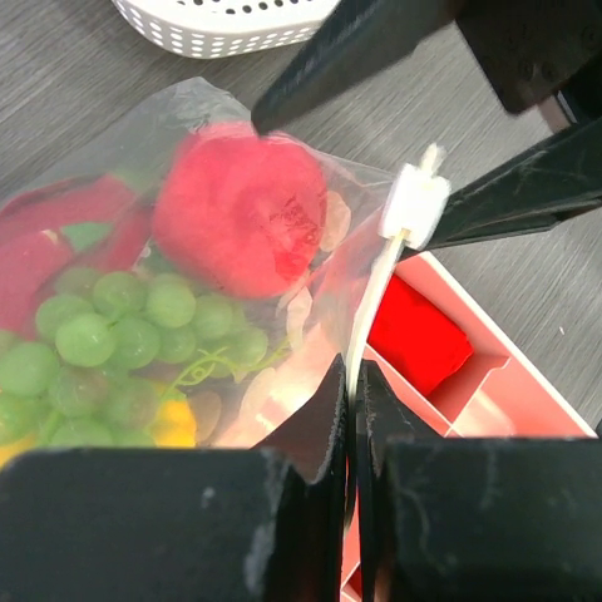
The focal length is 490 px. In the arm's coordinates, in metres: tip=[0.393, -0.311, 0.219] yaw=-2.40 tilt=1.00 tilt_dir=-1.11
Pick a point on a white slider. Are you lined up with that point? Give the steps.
White slider: at (414, 207)
Where the gripper would land if lowered vertically: (242, 348)
Gap right in the image ≈ -0.007 m (as if seen from straight overhead; perspective puts the point's pixel right of the landing spot)
Gap up in the image ≈ 0.035 m
Image right, in the arm's axes = (cos(yaw), sin(yaw)) = (cos(-2.40), sin(-2.40)) = (-0.737, -0.675)
Image up, in the arm's axes = (-sin(yaw), cos(yaw)) = (0.675, -0.737)
Move = gap right × image right + gap up × image up = -0.007 × (-0.737, -0.675) + 0.035 × (0.675, -0.737) = (0.029, -0.021) m
Target = tip + move = (0.393, -0.311) + (0.029, -0.021) = (0.422, -0.332) m
Distance to move = √(0.029² + (-0.021)²) = 0.036 m
Lined up (within 0.02 m)? 0.036 ≥ 0.02, so no
